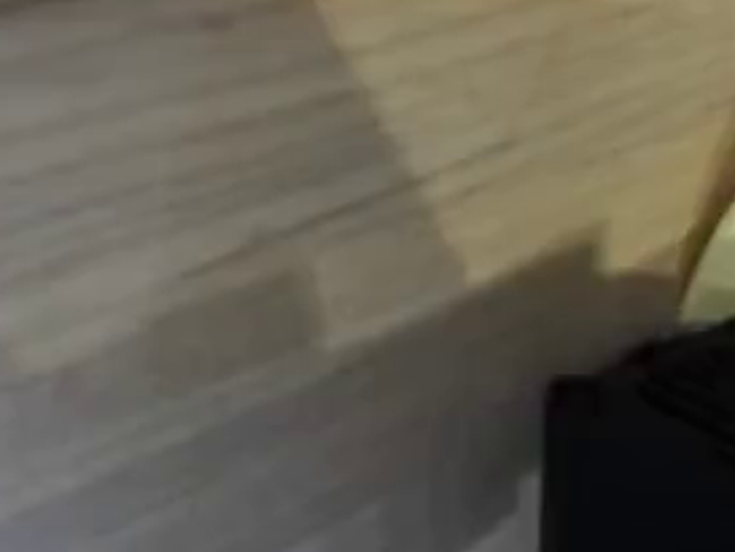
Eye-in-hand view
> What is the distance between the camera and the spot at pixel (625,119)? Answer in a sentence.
Relative to the camera, the spot at pixel (625,119) sits at a depth of 15.6 centimetres.
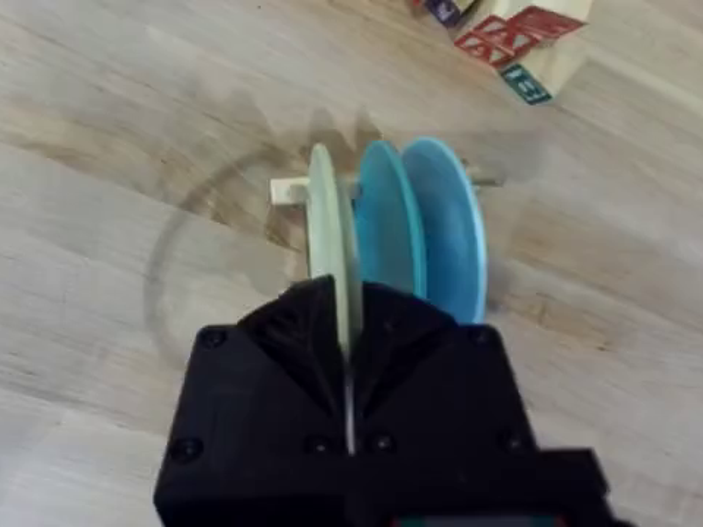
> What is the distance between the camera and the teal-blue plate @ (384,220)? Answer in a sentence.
Relative to the camera, the teal-blue plate @ (384,220) sits at a depth of 24.4 centimetres.
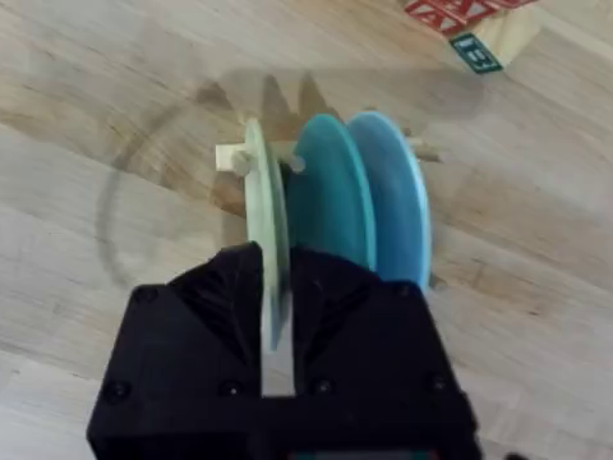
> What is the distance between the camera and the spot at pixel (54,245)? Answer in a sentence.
Relative to the camera, the spot at pixel (54,245) sits at a depth of 27.8 centimetres.
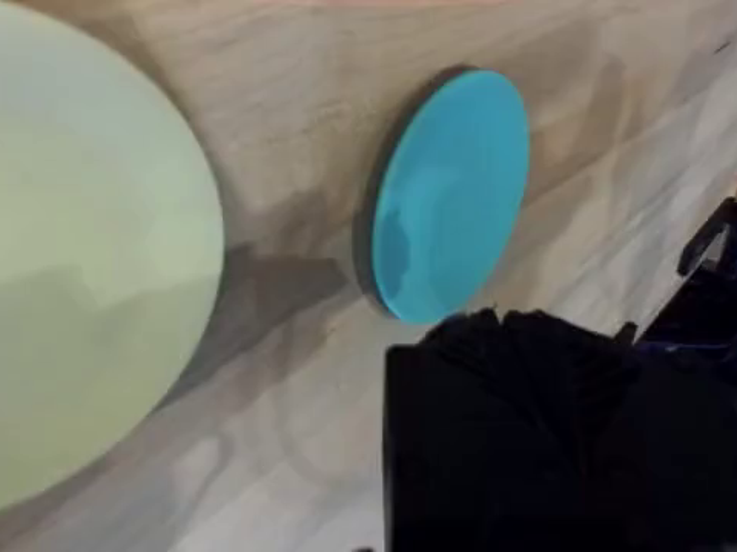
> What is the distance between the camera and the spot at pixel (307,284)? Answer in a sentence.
Relative to the camera, the spot at pixel (307,284) sits at a depth of 20.7 centimetres.
